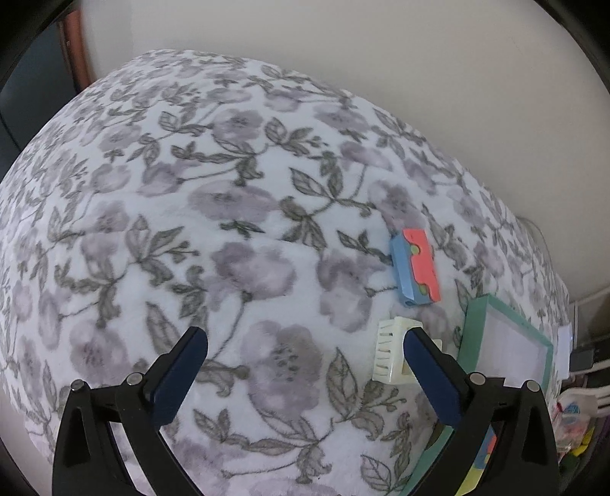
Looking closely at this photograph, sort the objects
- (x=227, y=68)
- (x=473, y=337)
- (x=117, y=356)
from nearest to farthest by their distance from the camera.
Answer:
(x=117, y=356)
(x=473, y=337)
(x=227, y=68)

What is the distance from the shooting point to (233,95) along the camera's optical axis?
257 millimetres

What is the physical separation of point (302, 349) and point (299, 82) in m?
0.372

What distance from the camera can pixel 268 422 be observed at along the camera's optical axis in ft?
0.465

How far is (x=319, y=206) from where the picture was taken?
0.674 feet

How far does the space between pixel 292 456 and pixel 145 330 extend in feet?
0.491

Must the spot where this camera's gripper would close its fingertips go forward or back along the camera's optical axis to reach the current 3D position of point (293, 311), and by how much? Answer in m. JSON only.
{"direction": "forward", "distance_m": 0.044}

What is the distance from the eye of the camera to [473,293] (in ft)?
0.701

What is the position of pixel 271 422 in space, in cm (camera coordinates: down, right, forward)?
(11.8, -2.4, 14.2)

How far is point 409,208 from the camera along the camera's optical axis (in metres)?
0.229

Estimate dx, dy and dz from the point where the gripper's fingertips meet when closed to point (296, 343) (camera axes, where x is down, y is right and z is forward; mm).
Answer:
(26, -6, 36)

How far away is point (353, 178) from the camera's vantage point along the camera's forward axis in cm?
22.9

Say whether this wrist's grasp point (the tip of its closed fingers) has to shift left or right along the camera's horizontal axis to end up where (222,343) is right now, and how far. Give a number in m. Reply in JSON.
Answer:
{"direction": "left", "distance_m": 0.059}

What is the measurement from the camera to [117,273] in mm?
154

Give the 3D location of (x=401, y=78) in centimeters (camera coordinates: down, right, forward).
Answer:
(-28.9, 15.3, 26.0)

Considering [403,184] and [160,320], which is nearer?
[160,320]

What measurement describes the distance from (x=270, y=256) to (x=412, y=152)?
0.245 meters

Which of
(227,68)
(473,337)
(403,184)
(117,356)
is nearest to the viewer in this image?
(117,356)

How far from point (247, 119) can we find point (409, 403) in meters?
0.345

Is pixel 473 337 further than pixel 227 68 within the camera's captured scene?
No

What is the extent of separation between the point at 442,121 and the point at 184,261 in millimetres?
410

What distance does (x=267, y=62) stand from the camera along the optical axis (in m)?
0.322

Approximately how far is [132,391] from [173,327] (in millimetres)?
108

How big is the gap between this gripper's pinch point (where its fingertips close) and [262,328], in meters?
0.049

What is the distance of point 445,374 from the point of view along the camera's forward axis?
0.066 meters

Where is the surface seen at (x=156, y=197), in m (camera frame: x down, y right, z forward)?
(-0.061, -0.138, 0.182)

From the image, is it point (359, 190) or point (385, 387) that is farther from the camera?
point (359, 190)
